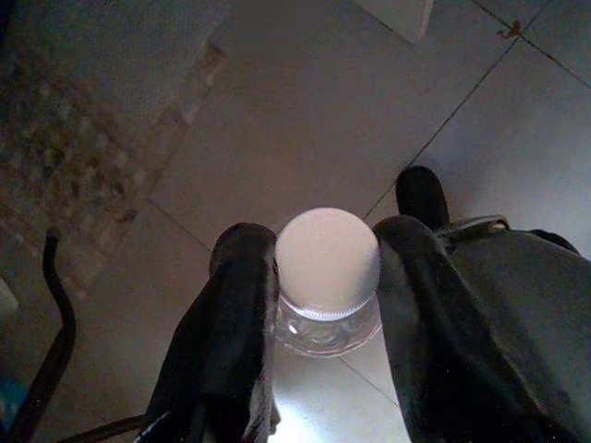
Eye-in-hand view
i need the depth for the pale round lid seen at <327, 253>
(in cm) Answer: 9.2 cm
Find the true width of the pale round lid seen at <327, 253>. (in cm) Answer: 2.5 cm
